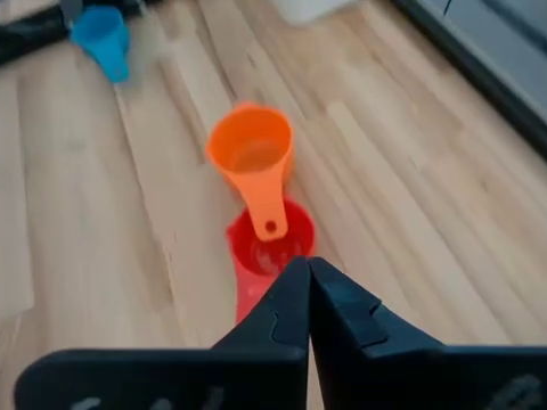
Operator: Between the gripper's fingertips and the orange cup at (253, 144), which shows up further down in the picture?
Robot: In the picture, the gripper's fingertips appear further down.
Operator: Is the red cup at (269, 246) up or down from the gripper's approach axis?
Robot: It's down.
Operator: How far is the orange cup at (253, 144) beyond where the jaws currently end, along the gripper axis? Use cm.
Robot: That'd be 31.1 cm.
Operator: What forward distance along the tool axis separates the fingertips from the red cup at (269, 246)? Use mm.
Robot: The red cup at (269, 246): 202 mm.
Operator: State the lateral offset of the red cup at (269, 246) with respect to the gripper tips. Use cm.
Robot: From here, 1.6 cm left.
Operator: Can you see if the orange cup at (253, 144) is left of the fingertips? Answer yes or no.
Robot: yes
